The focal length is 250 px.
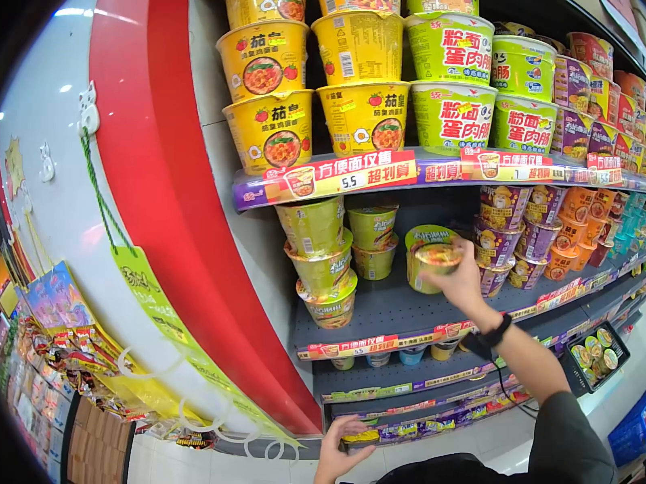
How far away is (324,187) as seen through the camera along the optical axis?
1.038 ft

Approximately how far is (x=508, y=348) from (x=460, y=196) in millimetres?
1087

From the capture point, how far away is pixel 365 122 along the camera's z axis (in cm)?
28.3

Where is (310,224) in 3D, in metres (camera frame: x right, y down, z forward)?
(-0.020, -0.029, 0.411)

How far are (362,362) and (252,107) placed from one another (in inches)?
30.45

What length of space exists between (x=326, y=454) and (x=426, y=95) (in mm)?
625

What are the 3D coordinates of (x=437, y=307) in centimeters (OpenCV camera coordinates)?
(27.7, 16.0, 54.2)

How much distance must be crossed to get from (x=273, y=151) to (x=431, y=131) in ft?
0.73

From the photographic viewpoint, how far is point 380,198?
60.9 cm

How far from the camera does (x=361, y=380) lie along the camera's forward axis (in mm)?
690

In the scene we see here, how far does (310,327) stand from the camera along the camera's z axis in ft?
1.85

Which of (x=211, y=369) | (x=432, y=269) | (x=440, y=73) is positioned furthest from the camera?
(x=432, y=269)

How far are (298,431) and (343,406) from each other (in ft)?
0.73

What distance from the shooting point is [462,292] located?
0.39 meters

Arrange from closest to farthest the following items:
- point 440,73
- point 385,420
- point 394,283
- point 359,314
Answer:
1. point 440,73
2. point 359,314
3. point 394,283
4. point 385,420

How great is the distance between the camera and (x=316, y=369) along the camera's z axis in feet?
2.56

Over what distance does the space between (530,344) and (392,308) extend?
342mm

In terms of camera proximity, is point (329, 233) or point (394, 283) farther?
point (394, 283)

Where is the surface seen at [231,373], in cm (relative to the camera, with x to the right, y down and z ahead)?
(-20.0, 27.2, 44.3)

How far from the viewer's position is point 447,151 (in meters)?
0.30

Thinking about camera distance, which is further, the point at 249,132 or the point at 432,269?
the point at 432,269

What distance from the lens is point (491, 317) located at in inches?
13.30
